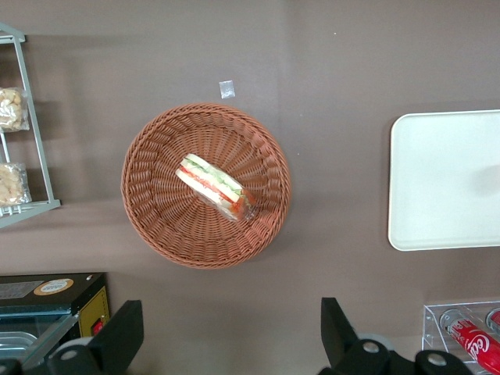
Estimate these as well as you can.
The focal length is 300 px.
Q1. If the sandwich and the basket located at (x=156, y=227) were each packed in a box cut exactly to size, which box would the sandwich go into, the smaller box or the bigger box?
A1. The smaller box.

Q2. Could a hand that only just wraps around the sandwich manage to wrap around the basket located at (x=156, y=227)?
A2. No.

